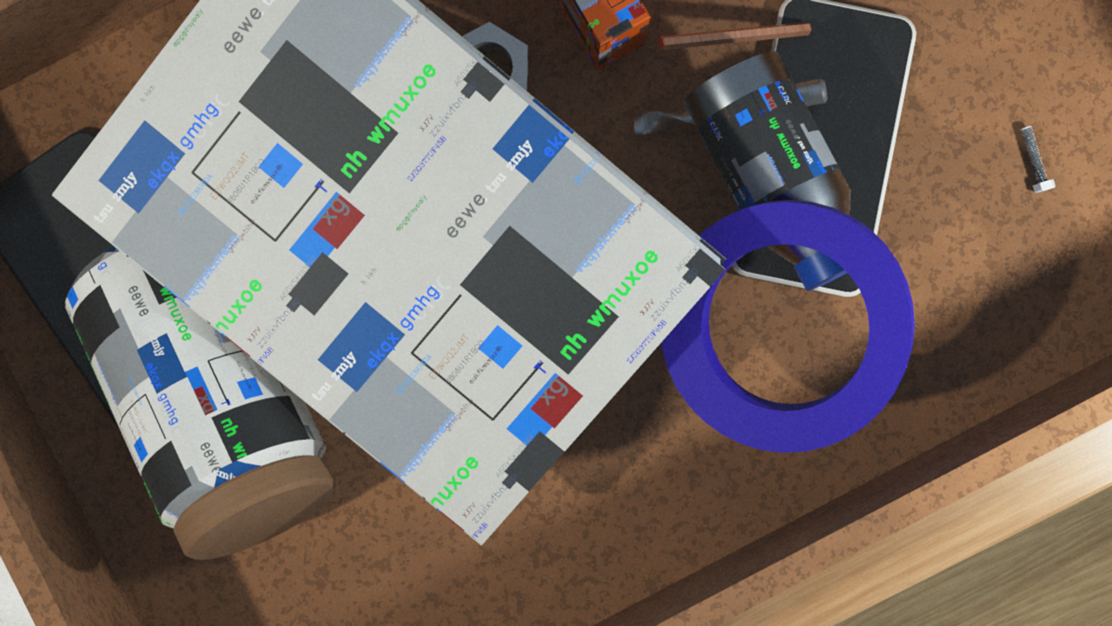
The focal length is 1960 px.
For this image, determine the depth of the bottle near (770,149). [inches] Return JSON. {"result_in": 35.7}
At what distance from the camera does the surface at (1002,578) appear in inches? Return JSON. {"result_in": 65.1}
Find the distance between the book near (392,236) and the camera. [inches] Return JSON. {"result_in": 33.9}
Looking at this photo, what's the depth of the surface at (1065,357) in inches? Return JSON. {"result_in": 38.5}
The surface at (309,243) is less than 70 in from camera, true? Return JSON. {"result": true}
